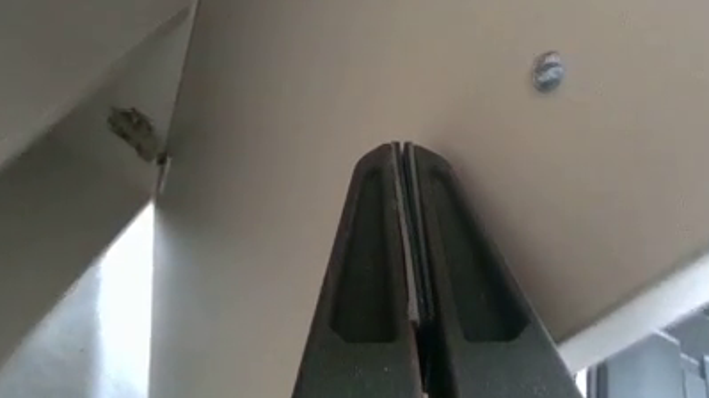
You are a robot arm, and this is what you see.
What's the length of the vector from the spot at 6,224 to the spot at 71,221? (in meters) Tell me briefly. Looks like 0.061m.
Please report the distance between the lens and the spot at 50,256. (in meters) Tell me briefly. Approximately 0.599m.
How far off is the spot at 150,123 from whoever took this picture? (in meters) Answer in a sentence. It's roughly 0.606m from the lens.
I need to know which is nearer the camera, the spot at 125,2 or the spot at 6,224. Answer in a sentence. The spot at 125,2 is in front.
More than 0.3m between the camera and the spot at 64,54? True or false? true
